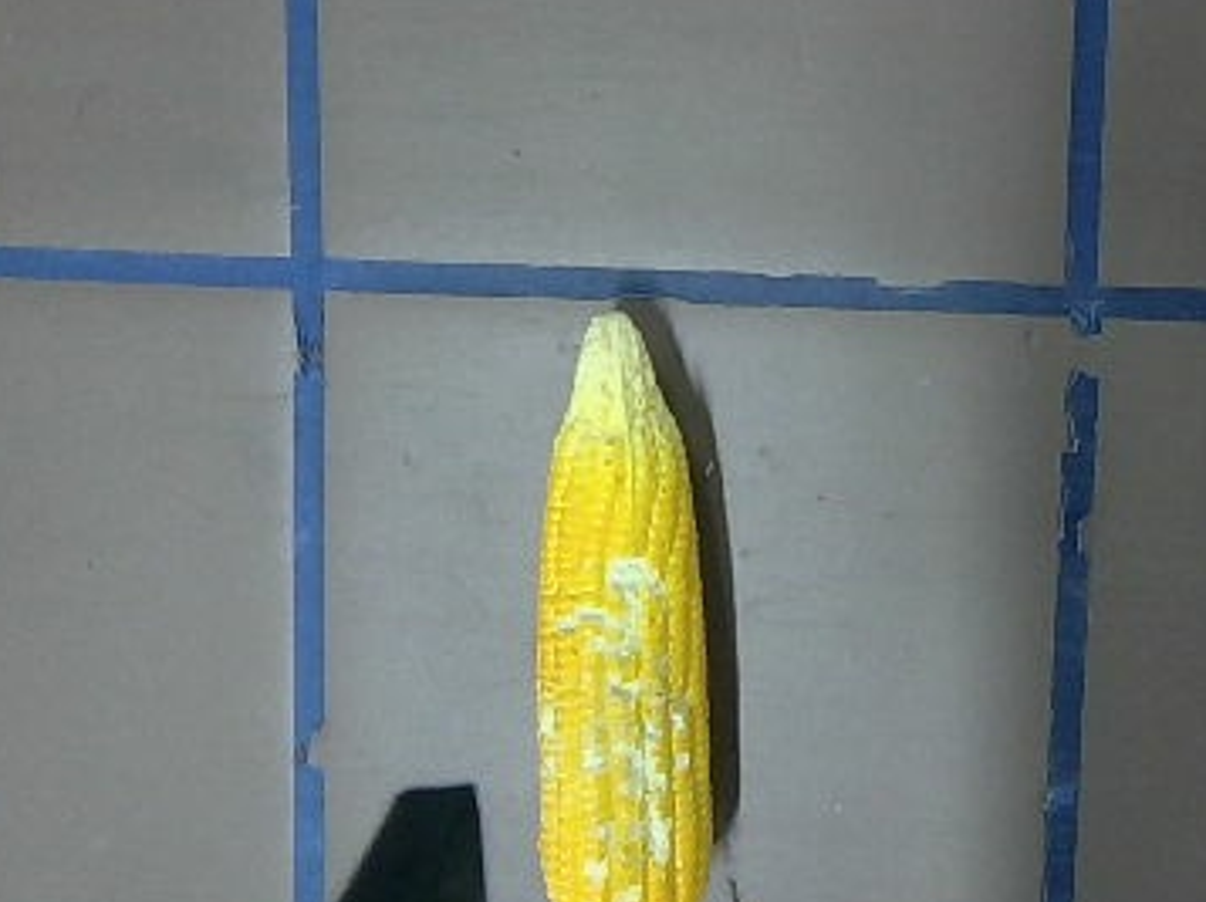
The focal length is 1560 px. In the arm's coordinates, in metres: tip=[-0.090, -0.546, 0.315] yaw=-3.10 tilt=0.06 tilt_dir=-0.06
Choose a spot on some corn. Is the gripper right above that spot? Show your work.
Corn: pixel (626, 765)
Going straight down, the gripper lands at: (928, 338)
Gap right in the picture ≈ -0.089 m
Gap up in the picture ≈ -0.121 m
Picture right, in the arm's axes = (cos(yaw), sin(yaw)) = (cos(-3.10), sin(-3.10)) = (-0.999, -0.042)
Picture up, in the arm's axes = (-sin(yaw), cos(yaw)) = (0.042, -0.999)
Move = gap right × picture right + gap up × picture up = -0.089 × (-0.999, -0.042) + (-0.121) × (0.042, -0.999) = (0.084, 0.125) m
Goal = tip + move = (-0.090, -0.546) + (0.084, 0.125) = (-0.006, -0.421) m
Length of the move = √(0.084² + 0.125²) = 0.151 m
Lined up (within 0.02 m)? 0.151 ≥ 0.02, so no
